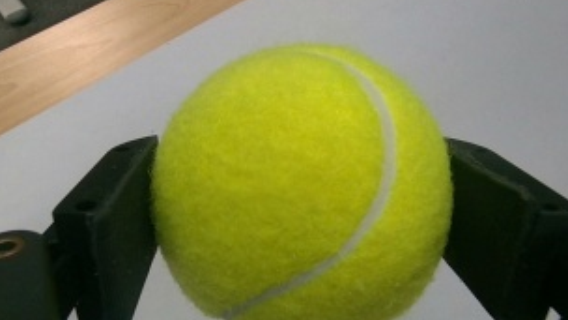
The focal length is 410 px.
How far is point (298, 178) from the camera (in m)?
0.077
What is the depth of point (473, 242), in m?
0.091
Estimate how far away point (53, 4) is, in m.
1.313
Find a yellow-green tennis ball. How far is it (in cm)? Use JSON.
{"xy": [303, 195], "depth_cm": 7.7}
